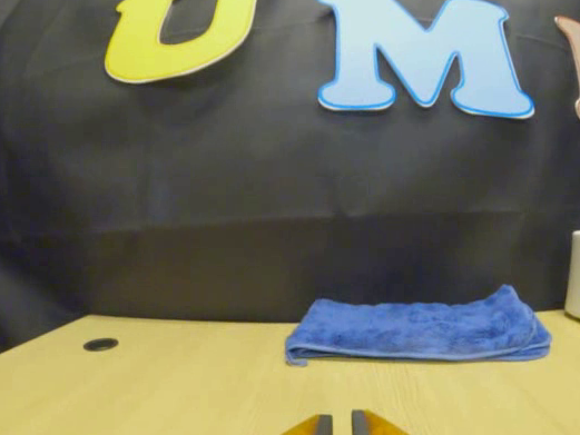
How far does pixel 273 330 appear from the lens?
521 mm

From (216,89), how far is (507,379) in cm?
63.5

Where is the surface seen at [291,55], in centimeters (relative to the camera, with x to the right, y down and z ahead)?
(-0.7, -31.9, 55.4)

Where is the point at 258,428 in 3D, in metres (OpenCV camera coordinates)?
(-0.032, 0.200, 0.250)

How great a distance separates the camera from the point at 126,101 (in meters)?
0.586

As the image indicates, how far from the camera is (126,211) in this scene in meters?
0.583

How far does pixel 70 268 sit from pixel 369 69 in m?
0.681

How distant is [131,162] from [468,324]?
608 millimetres

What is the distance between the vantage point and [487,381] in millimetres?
293

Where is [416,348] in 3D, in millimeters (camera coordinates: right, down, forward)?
(151, 177, 378)

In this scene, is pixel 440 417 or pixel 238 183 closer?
pixel 440 417

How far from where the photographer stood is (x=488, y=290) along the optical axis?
1.648 feet

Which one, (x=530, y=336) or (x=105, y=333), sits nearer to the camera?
(x=530, y=336)

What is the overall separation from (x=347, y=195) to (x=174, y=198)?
283 mm

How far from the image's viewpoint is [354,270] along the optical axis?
53.4 cm

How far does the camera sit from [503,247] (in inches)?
19.59

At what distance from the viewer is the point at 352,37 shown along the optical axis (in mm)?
540

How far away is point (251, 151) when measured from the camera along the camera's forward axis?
1.824 ft

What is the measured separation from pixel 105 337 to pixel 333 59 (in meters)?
0.632

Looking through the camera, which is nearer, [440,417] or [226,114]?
[440,417]

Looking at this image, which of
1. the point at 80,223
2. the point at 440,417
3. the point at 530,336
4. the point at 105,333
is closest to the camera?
the point at 440,417

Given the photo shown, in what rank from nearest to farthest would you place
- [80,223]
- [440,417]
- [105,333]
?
[440,417]
[105,333]
[80,223]

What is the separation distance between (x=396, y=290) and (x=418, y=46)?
0.478m
